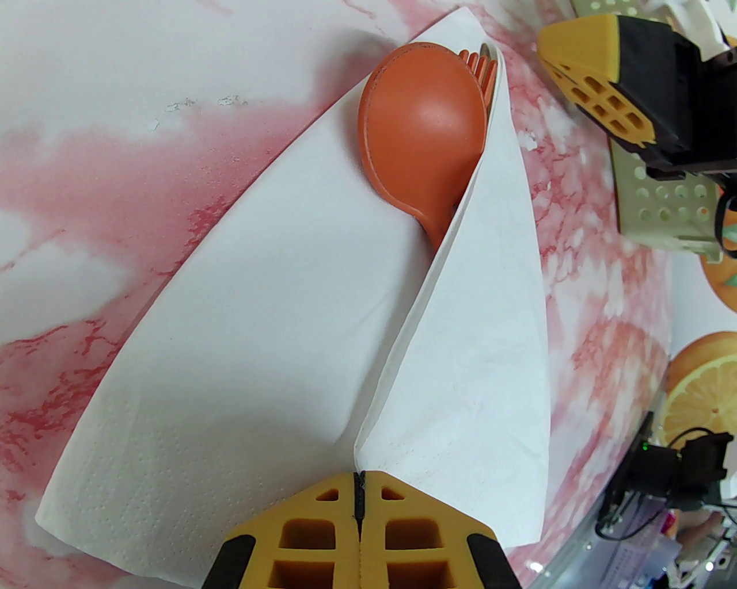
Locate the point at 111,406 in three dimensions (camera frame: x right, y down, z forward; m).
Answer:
(-0.047, 0.021, 0.060)

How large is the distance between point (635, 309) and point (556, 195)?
194 mm

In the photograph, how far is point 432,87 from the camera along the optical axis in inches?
3.55

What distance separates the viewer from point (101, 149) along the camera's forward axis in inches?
2.23

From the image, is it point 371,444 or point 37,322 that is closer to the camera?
point 37,322

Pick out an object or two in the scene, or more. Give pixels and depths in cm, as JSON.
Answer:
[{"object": "orange fork", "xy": [483, 64], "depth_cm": 11.1}, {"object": "paper napkin", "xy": [275, 321], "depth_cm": 8.0}, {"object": "red-orange spoon", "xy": [422, 121], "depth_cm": 9.2}]

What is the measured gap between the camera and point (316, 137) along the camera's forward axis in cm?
8.4

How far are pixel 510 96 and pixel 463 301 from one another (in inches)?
3.57

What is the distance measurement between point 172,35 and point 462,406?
4.96 inches

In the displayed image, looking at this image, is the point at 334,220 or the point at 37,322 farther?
the point at 334,220

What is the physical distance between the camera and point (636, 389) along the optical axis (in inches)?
12.13

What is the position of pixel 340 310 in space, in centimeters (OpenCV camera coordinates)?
(-0.4, 0.3, 8.9)

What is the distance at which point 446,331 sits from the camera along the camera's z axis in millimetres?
110

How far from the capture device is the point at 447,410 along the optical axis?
0.109 metres

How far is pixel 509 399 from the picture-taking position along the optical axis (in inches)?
5.01

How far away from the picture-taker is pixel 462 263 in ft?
0.364

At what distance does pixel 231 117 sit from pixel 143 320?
45 mm

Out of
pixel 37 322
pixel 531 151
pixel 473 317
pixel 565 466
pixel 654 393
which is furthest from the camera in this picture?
pixel 654 393
